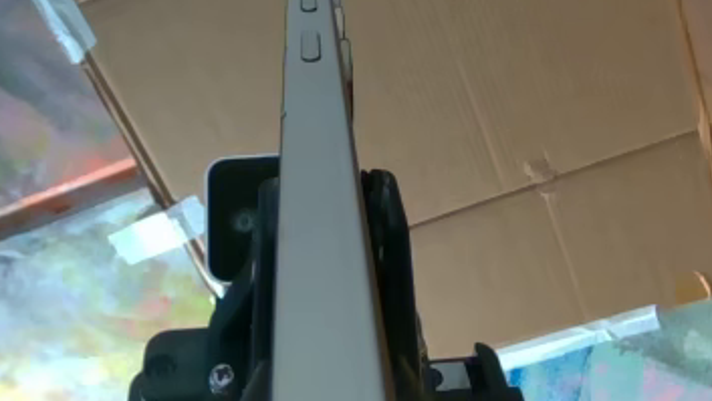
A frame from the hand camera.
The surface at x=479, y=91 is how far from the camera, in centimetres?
70.0 cm
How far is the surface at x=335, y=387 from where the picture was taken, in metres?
0.068 m
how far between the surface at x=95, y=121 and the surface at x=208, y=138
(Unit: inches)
5.2 in
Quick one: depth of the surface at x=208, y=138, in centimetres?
73.2 cm
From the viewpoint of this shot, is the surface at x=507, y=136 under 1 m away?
yes
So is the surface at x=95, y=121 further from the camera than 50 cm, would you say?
yes
